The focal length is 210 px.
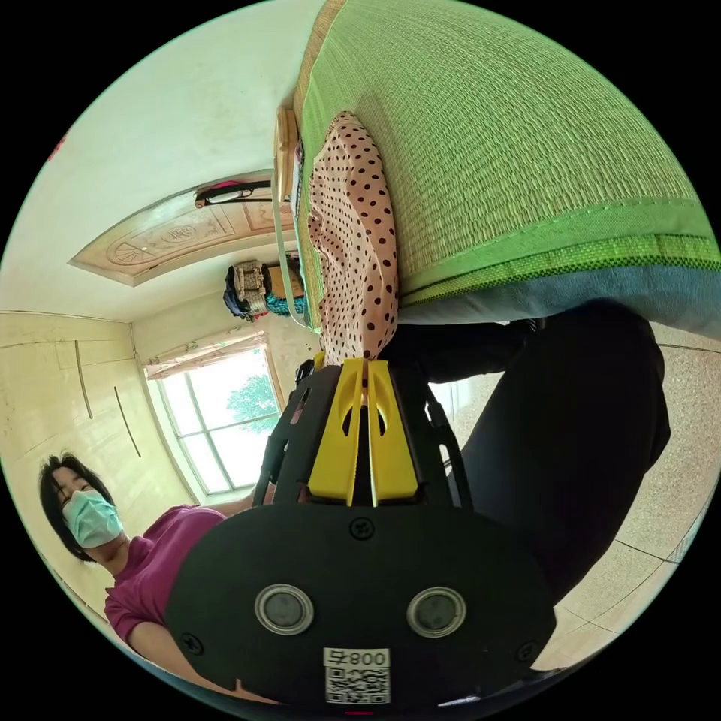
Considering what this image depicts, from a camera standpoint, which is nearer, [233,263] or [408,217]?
[408,217]

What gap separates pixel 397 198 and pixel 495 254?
0.15 m

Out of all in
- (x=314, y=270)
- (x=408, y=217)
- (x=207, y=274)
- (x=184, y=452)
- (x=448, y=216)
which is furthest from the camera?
(x=184, y=452)

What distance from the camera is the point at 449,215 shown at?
13.6cm

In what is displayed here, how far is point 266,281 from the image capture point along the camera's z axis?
6.893 feet

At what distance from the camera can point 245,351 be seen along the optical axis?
2693 mm

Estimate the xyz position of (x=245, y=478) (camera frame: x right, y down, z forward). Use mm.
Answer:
(-2246, 2156, 3352)

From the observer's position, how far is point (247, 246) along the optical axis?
1702 millimetres

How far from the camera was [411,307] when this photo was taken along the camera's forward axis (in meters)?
0.23

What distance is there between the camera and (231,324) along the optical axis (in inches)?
103.12

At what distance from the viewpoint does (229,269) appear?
6.150 ft

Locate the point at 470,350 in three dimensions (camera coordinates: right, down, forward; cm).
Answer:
(26.9, -3.9, 47.4)

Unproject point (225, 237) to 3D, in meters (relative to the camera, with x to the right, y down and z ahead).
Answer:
(-1.270, -1.202, 1.499)

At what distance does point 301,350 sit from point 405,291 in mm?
2961

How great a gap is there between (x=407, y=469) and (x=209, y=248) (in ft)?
7.98

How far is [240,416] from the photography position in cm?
309.8

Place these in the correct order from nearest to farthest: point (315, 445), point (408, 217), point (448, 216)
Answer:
point (315, 445), point (448, 216), point (408, 217)

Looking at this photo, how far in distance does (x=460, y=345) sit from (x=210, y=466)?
176.11 inches

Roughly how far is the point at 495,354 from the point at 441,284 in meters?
0.41

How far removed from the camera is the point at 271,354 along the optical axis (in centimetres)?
290.5

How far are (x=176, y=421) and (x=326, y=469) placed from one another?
427.2 cm

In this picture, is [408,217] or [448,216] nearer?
[448,216]
